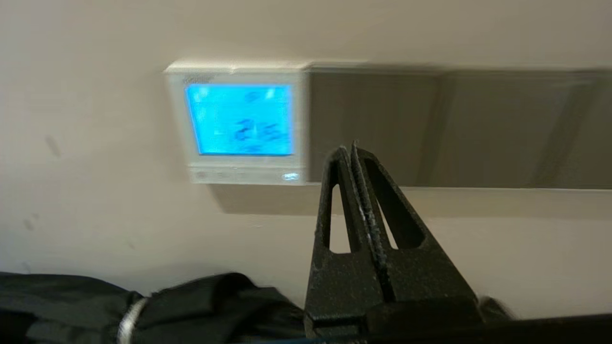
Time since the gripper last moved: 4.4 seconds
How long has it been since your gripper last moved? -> It has been 4.4 seconds since my gripper last moved.
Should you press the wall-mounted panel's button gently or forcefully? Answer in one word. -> Gently
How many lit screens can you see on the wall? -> Just one.
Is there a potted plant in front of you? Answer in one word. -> No
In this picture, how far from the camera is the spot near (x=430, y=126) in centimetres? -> 19.6 centimetres
